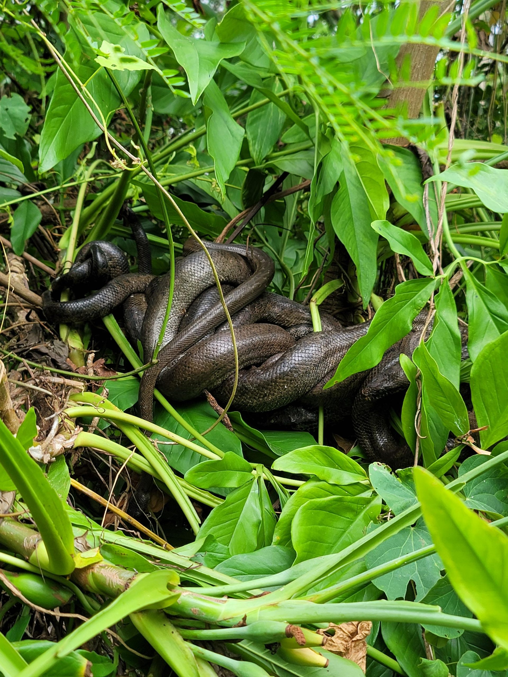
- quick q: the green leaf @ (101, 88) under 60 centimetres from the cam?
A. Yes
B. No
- B
